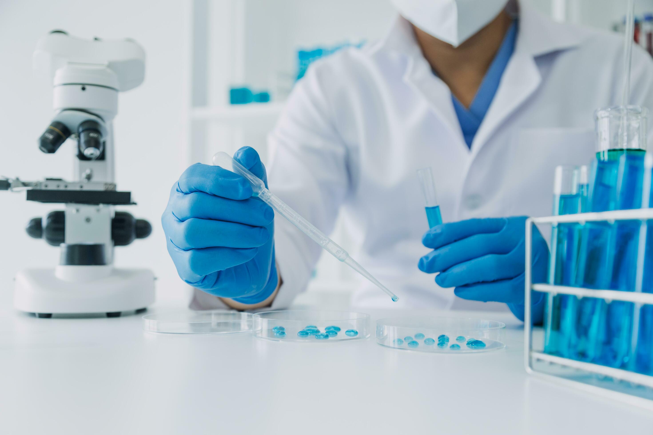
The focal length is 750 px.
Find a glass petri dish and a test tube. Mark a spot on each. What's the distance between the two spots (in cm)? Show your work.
Glass petri dish: pixel (440, 334), depth ≈ 60.5 cm
Test tube: pixel (562, 261), depth ≈ 49.8 cm
Offset in the image plane ≈ 9.2 cm
Depth offset = 60.5 - 49.8 = 10.7 cm
Straight-line distance = √(offset in the image plane² + depth offset²) = √(9.2² + 10.7²) = 14.1 cm
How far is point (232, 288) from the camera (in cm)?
70.8
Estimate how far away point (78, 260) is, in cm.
78.9
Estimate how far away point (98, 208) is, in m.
0.79
